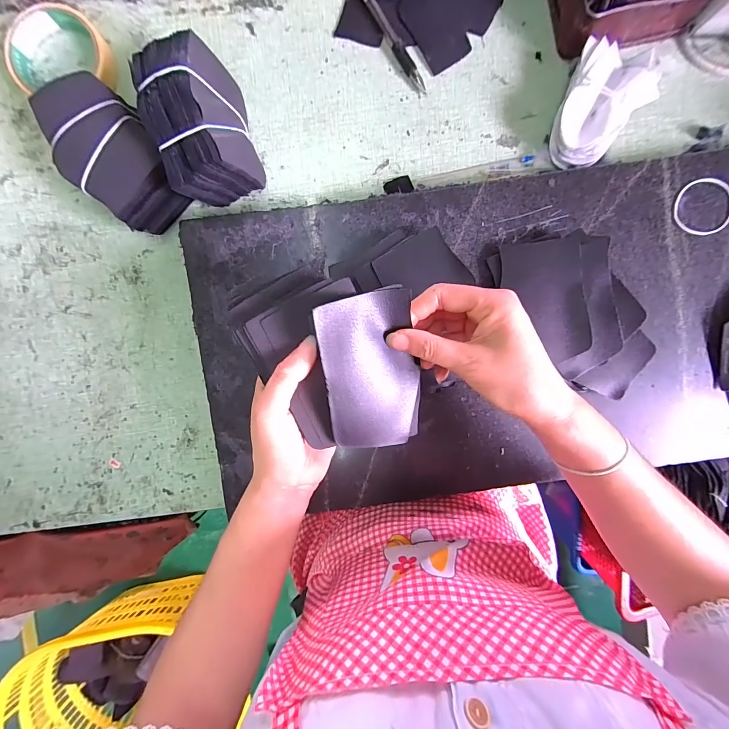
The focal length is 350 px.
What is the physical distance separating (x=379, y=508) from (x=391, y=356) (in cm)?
20.3

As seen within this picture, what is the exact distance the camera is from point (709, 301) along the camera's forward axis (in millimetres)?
339

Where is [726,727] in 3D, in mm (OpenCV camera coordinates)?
(181, 181, 173)

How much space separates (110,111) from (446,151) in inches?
12.12

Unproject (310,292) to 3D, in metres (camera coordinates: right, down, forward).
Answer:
(-0.035, -0.047, 0.223)

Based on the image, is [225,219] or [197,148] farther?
[225,219]

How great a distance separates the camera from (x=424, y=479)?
342 mm

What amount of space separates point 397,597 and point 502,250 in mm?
295

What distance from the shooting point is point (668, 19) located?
32.9 centimetres

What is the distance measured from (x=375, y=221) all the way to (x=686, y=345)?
330 millimetres

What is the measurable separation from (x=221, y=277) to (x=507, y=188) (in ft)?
0.934

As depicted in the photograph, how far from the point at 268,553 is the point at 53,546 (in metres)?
0.302

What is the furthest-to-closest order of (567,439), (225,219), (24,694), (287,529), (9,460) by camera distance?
(24,694) > (9,460) > (225,219) > (287,529) > (567,439)

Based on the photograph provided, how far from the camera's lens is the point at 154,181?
300 millimetres

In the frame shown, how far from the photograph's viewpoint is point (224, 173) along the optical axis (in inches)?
11.64

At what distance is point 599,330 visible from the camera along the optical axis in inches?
12.59

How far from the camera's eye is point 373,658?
18.6 centimetres

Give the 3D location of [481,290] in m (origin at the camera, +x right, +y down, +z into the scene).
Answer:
(0.078, -0.049, 0.231)

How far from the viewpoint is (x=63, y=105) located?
0.299m

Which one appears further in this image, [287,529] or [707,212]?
[707,212]

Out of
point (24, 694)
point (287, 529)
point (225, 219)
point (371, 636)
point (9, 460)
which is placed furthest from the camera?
point (24, 694)

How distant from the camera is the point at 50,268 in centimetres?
35.0

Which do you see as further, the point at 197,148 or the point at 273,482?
the point at 197,148
